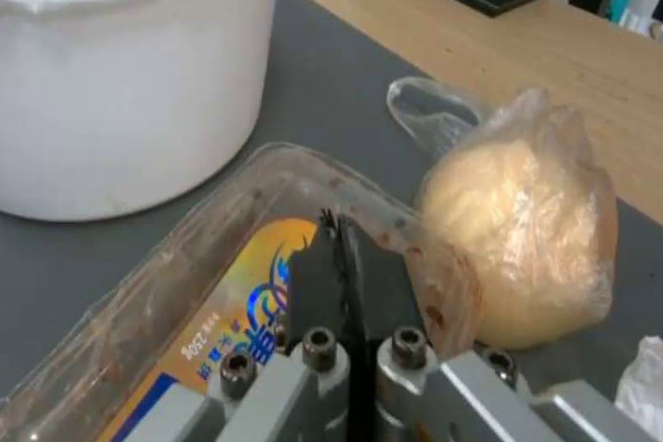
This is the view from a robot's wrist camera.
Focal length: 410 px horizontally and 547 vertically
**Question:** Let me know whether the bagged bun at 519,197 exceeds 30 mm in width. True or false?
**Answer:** true

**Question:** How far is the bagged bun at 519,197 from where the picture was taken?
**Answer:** 161 mm

